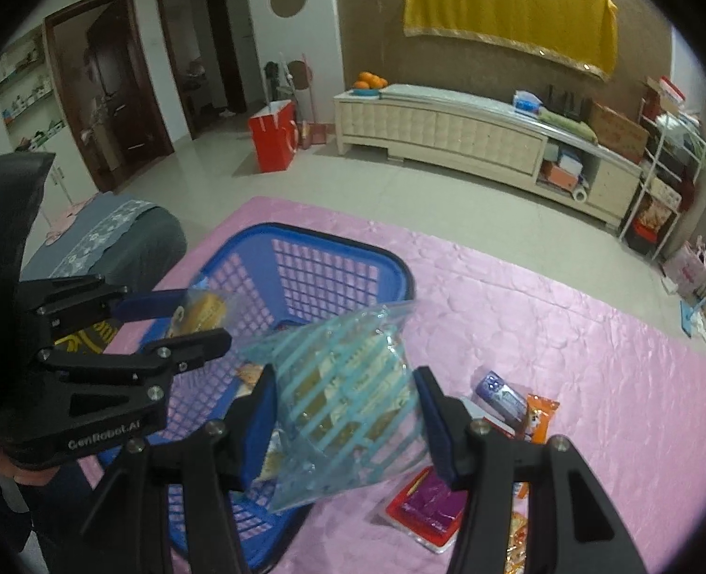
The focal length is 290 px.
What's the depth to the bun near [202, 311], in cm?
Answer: 15.7cm
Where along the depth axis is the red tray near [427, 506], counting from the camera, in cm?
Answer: 19.4cm
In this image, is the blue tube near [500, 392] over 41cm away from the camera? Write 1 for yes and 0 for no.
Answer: 0
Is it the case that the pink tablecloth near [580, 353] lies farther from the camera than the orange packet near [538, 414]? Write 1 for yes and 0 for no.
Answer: 1
